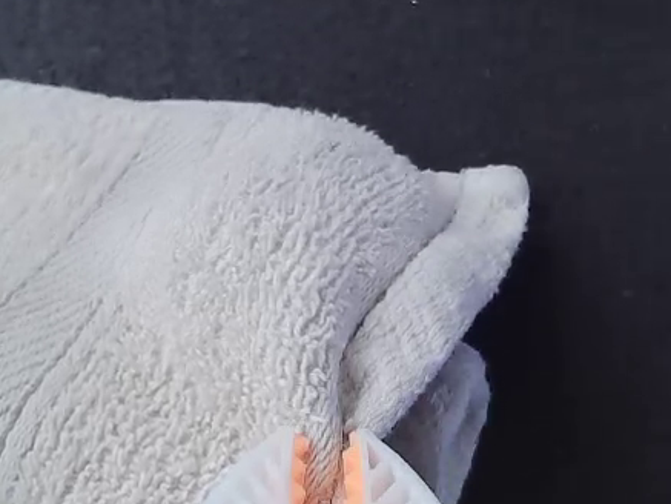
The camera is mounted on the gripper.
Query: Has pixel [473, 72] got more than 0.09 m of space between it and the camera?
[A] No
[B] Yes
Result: B
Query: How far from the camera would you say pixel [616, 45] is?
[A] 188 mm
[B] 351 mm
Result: A
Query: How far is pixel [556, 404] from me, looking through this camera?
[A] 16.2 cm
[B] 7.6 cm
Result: A
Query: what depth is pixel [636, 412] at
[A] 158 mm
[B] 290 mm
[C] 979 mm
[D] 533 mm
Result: A
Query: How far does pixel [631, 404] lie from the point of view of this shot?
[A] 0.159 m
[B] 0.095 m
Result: A
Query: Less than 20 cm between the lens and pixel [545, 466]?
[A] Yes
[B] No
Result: A
